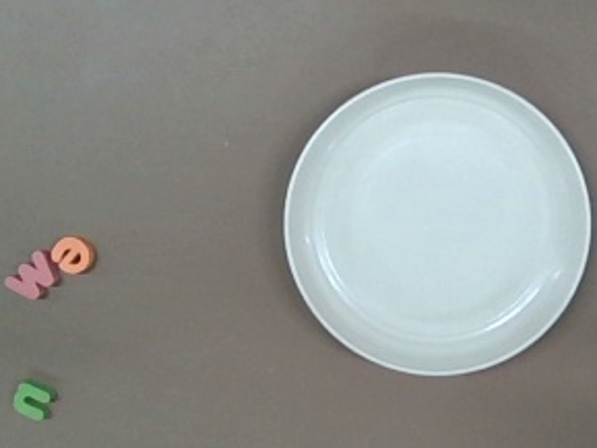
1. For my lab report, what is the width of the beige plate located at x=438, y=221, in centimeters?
20.0 centimeters
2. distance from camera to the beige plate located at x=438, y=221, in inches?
21.2 inches
